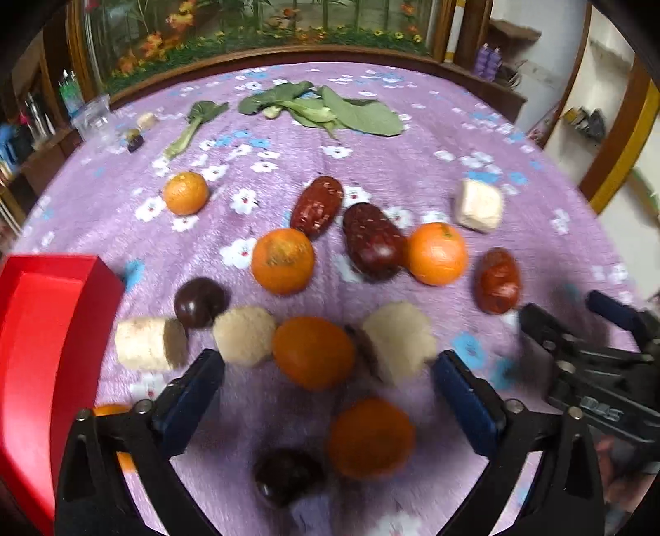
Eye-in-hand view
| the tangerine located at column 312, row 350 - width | 1.3 in |
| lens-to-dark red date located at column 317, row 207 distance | 5.5 in |
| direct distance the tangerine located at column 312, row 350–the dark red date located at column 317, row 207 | 3.3 in |
